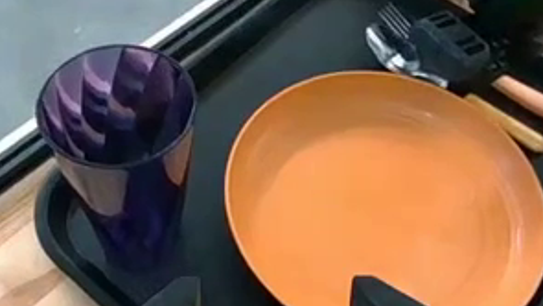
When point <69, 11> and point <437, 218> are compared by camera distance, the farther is point <69, 11>.
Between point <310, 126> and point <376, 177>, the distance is 73 millimeters.
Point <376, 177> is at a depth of 517 millimeters.
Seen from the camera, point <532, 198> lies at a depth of 487 millimeters.
